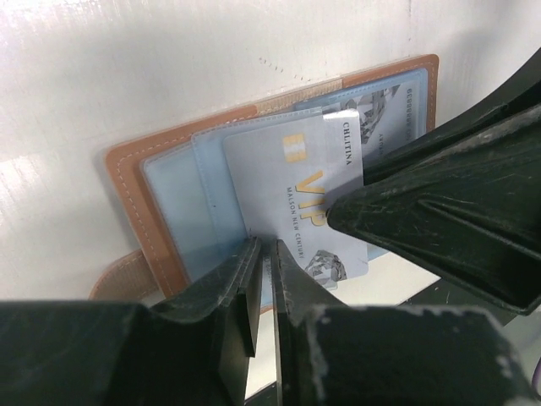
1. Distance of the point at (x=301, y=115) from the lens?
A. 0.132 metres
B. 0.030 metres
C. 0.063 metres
A
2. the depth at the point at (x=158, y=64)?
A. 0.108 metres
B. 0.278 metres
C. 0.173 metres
A
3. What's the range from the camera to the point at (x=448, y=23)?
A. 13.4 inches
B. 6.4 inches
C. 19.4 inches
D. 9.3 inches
B
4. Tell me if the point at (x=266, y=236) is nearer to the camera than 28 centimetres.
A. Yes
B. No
A
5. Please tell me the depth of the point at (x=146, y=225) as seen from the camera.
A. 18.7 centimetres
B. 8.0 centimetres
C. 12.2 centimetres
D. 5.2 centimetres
C
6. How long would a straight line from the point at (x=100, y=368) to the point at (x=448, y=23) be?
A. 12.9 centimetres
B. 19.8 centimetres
B
